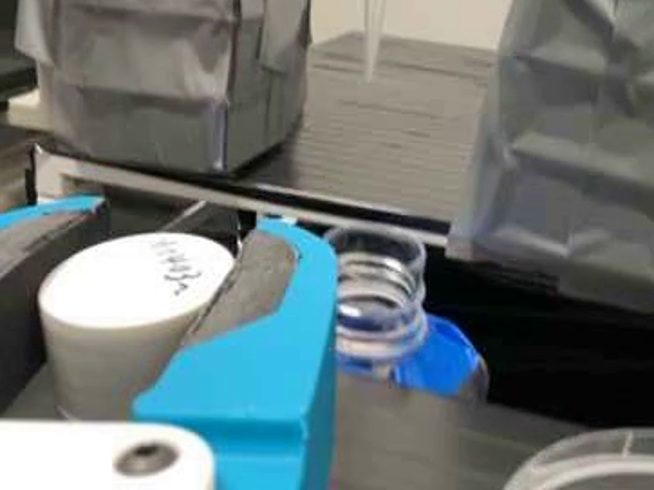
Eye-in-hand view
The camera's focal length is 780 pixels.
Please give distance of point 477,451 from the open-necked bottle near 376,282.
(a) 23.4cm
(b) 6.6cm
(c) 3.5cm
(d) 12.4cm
(b) 6.6cm

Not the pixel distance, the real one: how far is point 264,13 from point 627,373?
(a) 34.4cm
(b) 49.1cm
(a) 34.4cm

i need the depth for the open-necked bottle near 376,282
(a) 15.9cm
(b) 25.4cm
(b) 25.4cm

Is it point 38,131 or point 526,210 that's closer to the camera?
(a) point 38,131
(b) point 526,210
(b) point 526,210

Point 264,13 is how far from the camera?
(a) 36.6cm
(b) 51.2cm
(a) 36.6cm

